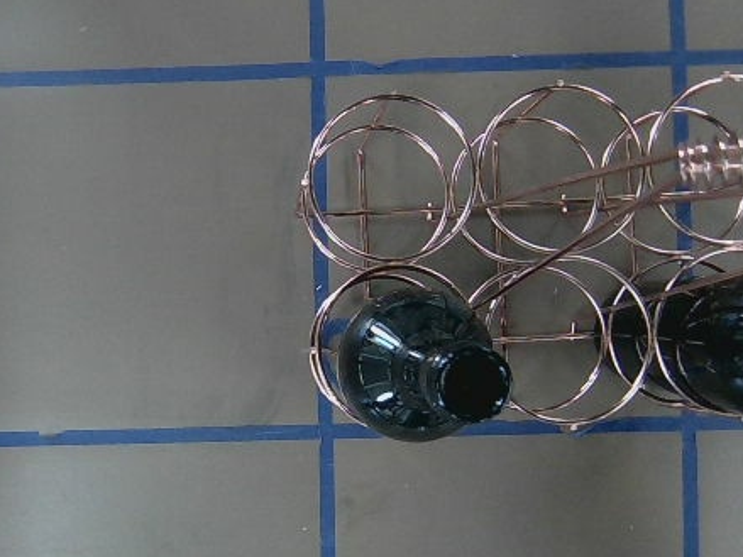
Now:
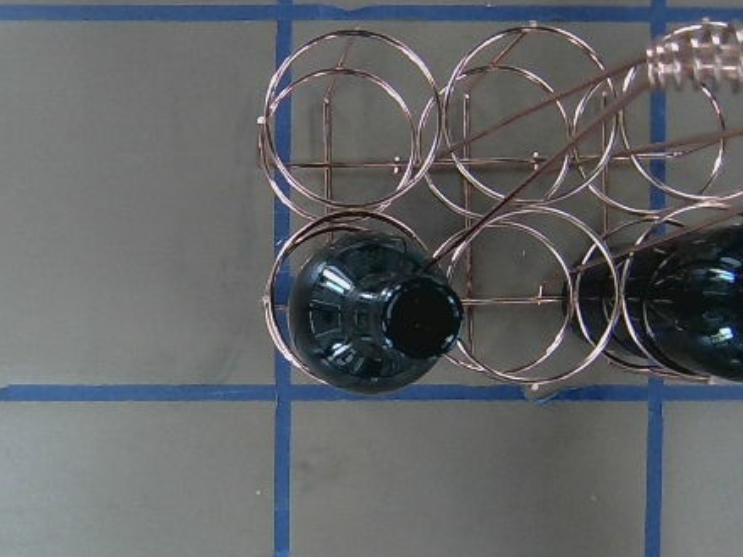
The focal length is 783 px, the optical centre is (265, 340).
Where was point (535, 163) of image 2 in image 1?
[564, 205]
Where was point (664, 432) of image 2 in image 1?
[698, 462]
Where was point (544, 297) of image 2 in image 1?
[576, 333]
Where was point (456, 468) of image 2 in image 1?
[496, 501]
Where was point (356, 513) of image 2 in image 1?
[400, 547]
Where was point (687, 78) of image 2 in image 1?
[717, 175]
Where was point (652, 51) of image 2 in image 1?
[683, 152]
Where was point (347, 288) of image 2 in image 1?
[396, 345]
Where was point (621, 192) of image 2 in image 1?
[647, 231]
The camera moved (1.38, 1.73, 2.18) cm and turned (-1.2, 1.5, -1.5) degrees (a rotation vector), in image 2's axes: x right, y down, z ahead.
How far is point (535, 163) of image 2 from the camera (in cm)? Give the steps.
Same point in image 1: (564, 205)
Lens distortion: small
Without the rotation = (564, 205) rotated by (1.2, -1.5, 1.5) degrees = (545, 197)
Disparity in y = 197 − 163 = 34 px
Pixels from centre = 197 − 340 = -143 px
Depth = (focal length × move down − pixels from centre × move ahead) / disparity = (783 × 1.73 − (-143) × 2.18) / 34 = (1354.59 − (-311.74)) / 34 = 1666.33 / 34 = 49.0 cm
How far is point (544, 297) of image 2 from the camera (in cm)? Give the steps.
Same point in image 1: (576, 333)
Lens distortion: small
Without the rotation = (576, 333) rotated by (1.2, -1.5, 1.5) degrees = (553, 325)
Disparity in y = 325 − 297 = 28 px
Pixels from centre = 325 − 340 = -15 px
Depth = (focal length × move down − pixels from centre × move ahead) / disparity = (783 × 1.73 − (-15) × 2.18) / 28 = (1354.59 − (-32.7)) / 28 = 1387.29 / 28 = 49.5 cm
